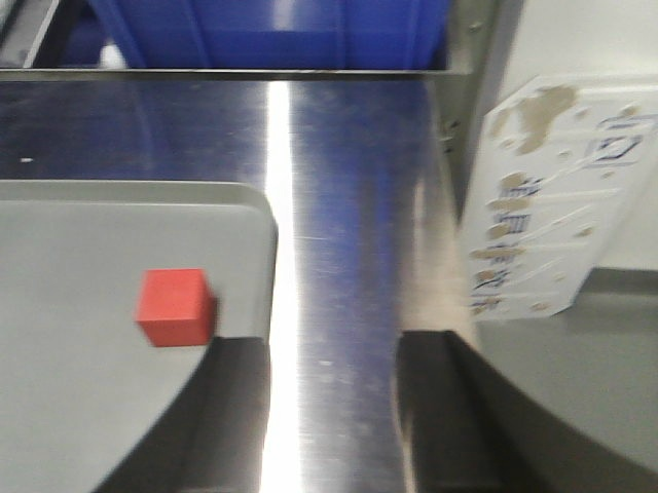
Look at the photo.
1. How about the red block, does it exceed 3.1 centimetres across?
Yes.
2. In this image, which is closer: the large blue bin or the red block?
The red block.
